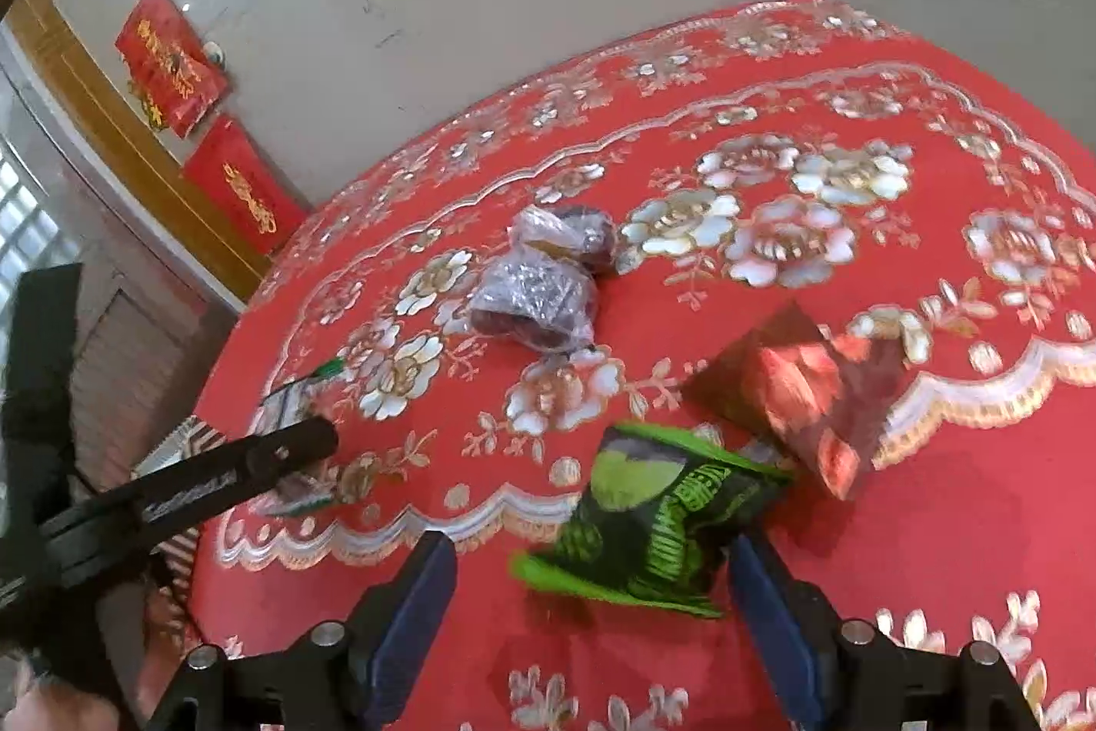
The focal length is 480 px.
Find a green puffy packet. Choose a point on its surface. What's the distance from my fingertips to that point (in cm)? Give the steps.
Where the fingertips would meet: at (594, 543), depth ≈ 12.9 cm
Green puffy packet: at (651, 525), depth ≈ 11.1 cm
Ahead = object depth - fingertip depth = 11.1 - 12.9 = -1.8 cm
Right of the fingertips ≈ 1.4 cm
Down from the fingertips ≈ -1.0 cm
Straight-line distance = √(ahead² + right² + down²) = √((-1.8)² + 1.4² + (-1.0)²) = 2.5 cm
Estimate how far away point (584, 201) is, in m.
0.258
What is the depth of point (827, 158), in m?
0.195
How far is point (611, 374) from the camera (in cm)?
18.0
